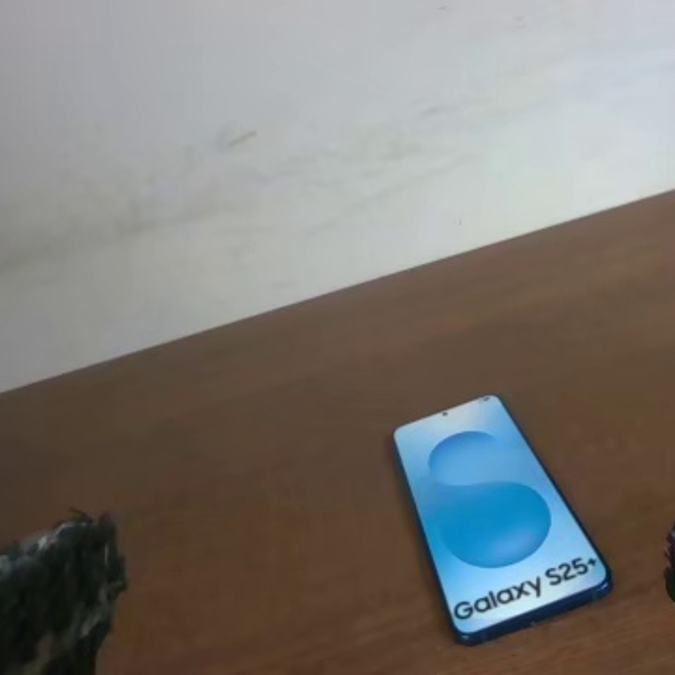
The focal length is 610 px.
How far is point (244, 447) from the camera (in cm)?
43.4
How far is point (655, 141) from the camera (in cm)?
61.5
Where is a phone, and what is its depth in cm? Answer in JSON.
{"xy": [522, 569], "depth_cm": 28.1}
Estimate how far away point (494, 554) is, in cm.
29.2
